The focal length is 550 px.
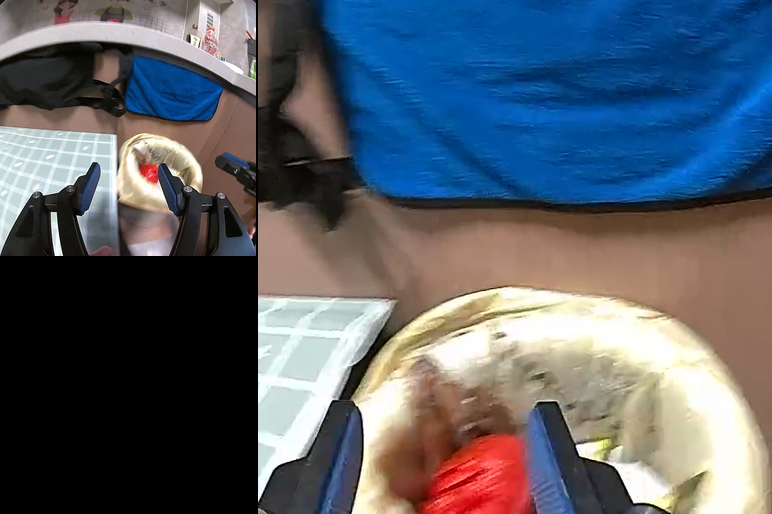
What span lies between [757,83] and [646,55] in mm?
64

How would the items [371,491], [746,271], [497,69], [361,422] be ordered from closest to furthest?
[361,422]
[371,491]
[497,69]
[746,271]

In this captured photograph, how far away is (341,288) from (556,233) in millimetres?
190

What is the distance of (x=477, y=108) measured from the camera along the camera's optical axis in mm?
314

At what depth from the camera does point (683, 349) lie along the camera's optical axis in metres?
0.322

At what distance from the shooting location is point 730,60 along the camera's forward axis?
26.8 centimetres

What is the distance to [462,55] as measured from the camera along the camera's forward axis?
29.9 centimetres

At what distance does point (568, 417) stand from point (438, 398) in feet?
0.311

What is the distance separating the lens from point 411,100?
0.317 m

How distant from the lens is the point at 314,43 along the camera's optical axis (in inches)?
12.07

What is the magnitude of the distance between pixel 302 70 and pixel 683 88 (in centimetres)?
24.0

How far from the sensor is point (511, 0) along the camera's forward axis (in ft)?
0.909

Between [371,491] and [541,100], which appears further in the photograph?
[541,100]

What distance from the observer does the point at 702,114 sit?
28.7 cm

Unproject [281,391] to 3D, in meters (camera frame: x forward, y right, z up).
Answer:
(0.347, -0.162, -0.094)

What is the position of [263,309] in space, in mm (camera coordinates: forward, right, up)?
(437, -218, -45)

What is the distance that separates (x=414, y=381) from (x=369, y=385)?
0.107 ft

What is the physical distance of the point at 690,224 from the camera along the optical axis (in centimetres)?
33.3

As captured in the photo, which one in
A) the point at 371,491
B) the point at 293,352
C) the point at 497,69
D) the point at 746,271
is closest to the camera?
the point at 371,491

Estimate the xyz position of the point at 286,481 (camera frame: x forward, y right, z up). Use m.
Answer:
(0.085, -0.040, -0.040)

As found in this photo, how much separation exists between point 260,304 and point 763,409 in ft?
1.438

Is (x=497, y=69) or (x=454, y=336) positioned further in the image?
(x=454, y=336)

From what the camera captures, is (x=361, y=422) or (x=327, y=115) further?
(x=327, y=115)
